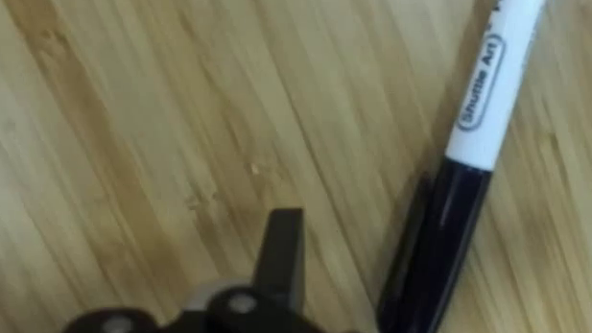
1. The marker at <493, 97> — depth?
The depth of the marker at <493, 97> is 16.3 cm.
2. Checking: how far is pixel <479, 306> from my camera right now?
Relative to the camera, pixel <479, 306> sits at a depth of 18.6 cm.
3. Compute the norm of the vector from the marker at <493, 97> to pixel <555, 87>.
distance from the marker at <493, 97> to pixel <555, 87> is roughly 2.5 cm
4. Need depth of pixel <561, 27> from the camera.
The estimated depth of pixel <561, 27> from the camera is 17.3 cm.
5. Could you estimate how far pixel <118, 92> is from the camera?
Pixel <118, 92> appears at a camera distance of 15.5 cm.
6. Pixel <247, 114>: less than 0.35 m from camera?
Yes
